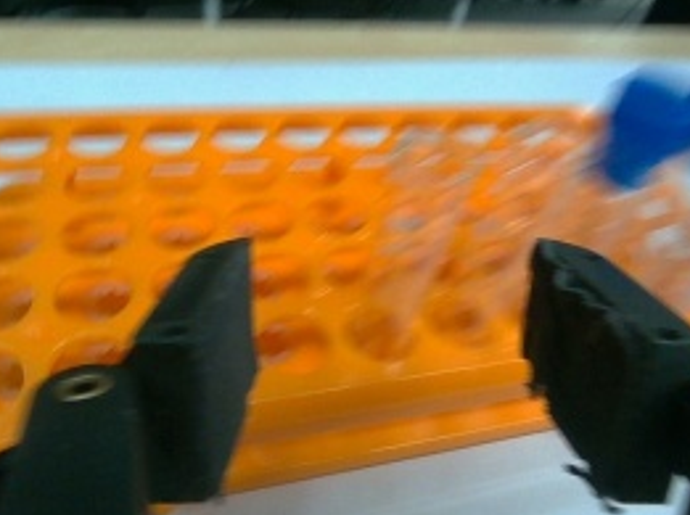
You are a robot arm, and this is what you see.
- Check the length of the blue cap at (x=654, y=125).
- 0.020 meters
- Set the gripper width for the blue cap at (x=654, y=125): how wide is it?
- 0.014 meters
